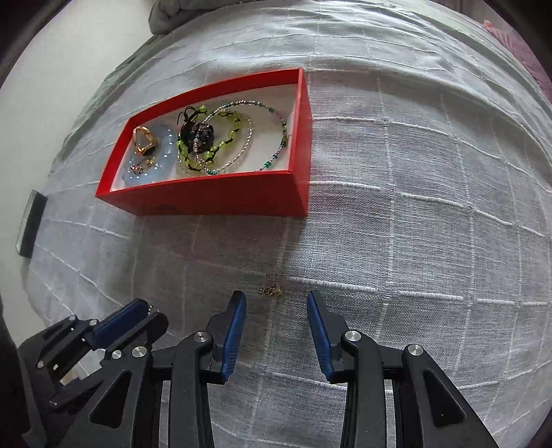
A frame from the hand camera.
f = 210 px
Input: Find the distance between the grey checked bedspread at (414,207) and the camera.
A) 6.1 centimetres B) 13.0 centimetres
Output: B) 13.0 centimetres
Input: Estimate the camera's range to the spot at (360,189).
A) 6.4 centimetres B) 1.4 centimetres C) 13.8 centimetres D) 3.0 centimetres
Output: C) 13.8 centimetres
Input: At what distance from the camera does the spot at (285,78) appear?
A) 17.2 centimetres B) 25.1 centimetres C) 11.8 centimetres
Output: C) 11.8 centimetres
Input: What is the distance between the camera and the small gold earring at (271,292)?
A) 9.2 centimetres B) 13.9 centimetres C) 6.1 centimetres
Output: B) 13.9 centimetres
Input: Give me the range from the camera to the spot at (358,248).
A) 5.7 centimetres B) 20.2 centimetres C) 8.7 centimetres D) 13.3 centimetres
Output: D) 13.3 centimetres
